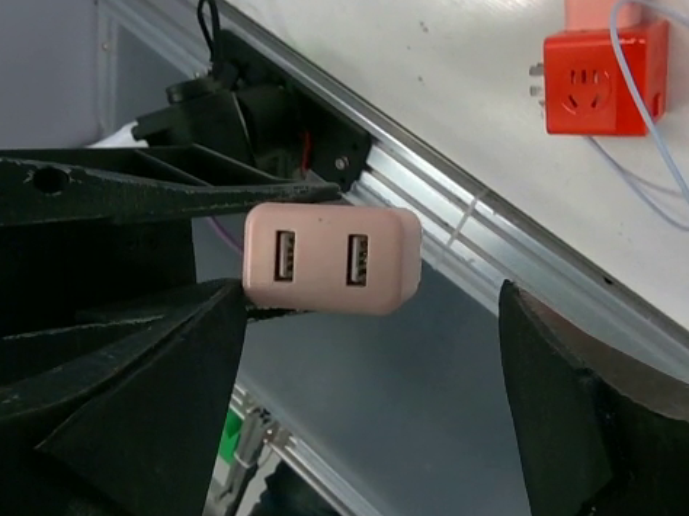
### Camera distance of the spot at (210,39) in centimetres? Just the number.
56.2

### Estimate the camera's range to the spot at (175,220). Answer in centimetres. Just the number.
17.3

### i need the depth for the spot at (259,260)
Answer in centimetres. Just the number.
14.2

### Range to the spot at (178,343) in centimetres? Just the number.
10.6

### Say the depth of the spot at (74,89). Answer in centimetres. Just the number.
72.4

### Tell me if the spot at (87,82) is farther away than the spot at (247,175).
yes

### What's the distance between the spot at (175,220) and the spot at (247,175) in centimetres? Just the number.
4.0

